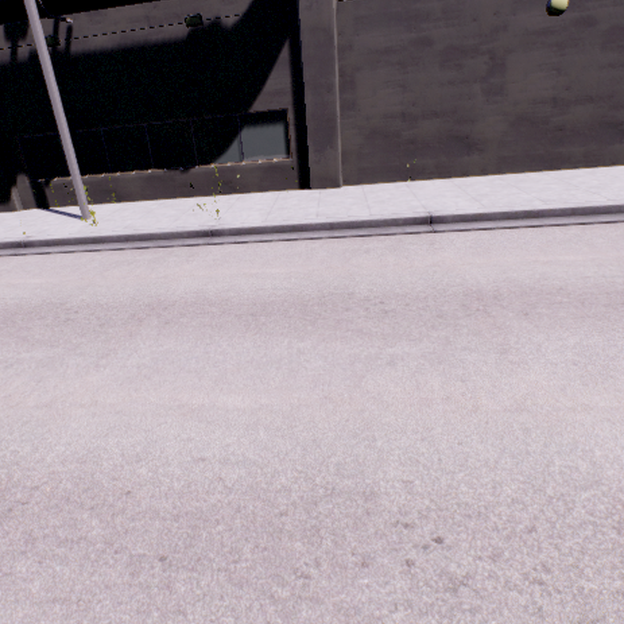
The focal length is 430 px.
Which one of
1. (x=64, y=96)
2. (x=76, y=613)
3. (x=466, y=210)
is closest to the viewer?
(x=76, y=613)

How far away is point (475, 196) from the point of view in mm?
10910

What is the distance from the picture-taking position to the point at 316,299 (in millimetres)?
6811

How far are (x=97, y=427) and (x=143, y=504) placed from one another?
1.23 m

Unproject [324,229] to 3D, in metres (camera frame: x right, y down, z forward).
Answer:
(0.24, -1.92, 9.83)

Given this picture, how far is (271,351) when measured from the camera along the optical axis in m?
5.55

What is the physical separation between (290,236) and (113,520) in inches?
281

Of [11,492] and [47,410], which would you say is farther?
[47,410]

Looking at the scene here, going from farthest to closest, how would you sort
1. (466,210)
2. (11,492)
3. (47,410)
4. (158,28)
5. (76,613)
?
(158,28) → (466,210) → (47,410) → (11,492) → (76,613)

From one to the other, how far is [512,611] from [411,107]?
1208 cm

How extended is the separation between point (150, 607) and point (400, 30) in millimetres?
13084

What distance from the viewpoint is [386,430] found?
4243 mm

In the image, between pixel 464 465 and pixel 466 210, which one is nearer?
pixel 464 465

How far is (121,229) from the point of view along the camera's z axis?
34.4ft

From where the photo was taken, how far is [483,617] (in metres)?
2.85

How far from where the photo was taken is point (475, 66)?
11.6 metres

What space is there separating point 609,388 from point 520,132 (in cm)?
1009

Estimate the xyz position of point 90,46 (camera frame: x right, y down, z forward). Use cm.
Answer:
(-653, -785, 1149)

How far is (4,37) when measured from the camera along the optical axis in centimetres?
1139

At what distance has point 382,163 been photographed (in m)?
12.9

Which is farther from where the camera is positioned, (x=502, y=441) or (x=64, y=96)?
(x=64, y=96)

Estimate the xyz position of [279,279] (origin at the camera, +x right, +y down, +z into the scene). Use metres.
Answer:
(-0.60, -0.60, 7.62)

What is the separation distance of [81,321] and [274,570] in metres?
5.14
